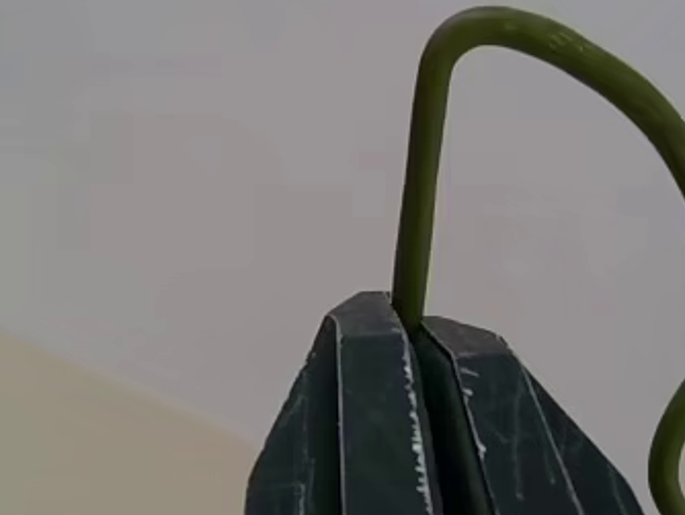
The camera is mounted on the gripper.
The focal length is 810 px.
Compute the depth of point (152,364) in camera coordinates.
Around 25.8 in
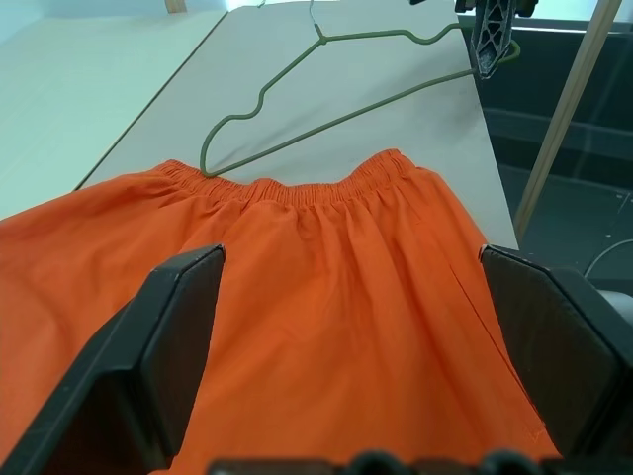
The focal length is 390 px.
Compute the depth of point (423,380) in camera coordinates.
Around 8.0 in
